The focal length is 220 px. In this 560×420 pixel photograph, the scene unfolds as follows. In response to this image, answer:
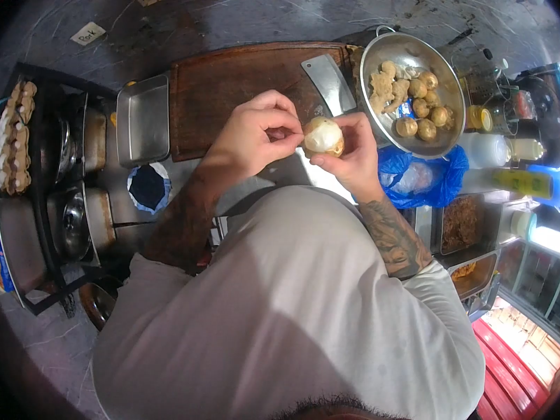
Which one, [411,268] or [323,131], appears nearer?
[323,131]

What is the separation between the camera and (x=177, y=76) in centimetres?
46.0

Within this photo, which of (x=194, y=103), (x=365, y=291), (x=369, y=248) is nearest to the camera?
(x=365, y=291)

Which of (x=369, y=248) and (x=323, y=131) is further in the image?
(x=369, y=248)

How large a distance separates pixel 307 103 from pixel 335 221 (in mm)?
339

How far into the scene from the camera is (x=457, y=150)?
15.81 inches

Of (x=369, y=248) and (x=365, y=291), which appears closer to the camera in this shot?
(x=365, y=291)

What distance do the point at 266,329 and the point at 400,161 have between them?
1.381ft

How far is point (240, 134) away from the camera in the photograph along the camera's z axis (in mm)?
221

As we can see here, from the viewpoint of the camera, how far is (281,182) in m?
0.58

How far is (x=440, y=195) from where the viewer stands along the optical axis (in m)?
0.47

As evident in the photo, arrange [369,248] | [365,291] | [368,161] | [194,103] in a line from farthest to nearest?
1. [194,103]
2. [369,248]
3. [368,161]
4. [365,291]

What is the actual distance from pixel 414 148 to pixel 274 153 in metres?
0.47

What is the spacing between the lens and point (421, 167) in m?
0.51

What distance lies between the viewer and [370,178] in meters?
0.28

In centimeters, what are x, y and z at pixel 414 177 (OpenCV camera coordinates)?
(36.7, -8.6, 50.2)

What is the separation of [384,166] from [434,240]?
1.373 ft

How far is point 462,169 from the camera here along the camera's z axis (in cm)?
41.5

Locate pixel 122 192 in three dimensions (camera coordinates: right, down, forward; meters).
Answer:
(-0.526, -0.053, 0.575)

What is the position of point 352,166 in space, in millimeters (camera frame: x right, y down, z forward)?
(97, -57, 272)

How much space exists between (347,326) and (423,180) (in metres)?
0.51

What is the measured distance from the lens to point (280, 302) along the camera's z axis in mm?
206

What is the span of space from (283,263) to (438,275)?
28.6 cm
